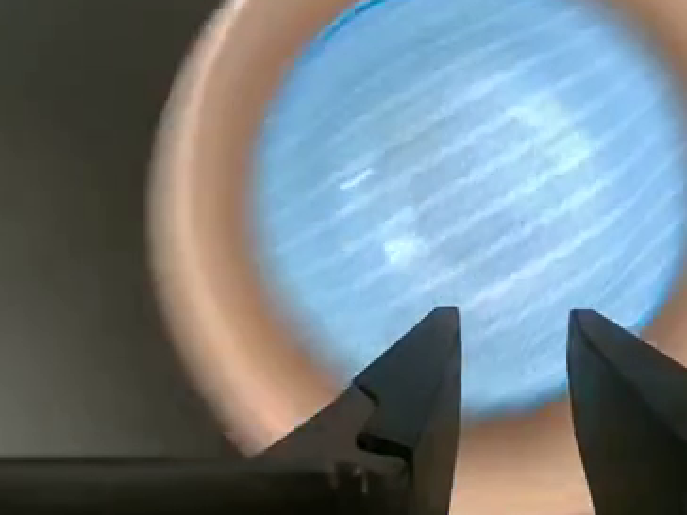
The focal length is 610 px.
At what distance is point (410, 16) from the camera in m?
0.208

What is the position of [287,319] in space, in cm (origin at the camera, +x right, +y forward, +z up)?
(-1.8, 21.2, -2.1)

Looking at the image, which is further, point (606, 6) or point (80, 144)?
point (80, 144)

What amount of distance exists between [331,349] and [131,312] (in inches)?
3.67

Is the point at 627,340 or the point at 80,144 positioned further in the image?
the point at 80,144

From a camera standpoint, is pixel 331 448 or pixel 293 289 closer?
pixel 331 448

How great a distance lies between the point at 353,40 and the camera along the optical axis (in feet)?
0.694

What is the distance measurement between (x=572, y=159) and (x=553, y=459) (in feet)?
0.332

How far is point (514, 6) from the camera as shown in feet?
0.665

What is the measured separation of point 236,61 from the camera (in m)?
0.194

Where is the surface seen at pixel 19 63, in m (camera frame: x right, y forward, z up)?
(-0.141, 0.292, 0.087)

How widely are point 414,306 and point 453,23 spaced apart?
10.0 centimetres

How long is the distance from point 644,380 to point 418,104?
16.2cm

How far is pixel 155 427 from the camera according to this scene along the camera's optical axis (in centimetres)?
25.4

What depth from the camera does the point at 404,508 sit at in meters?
0.057

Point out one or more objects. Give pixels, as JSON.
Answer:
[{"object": "light blue bowl", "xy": [474, 172]}]

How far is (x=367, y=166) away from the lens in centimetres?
22.0

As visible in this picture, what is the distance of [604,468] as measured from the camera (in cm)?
8.0
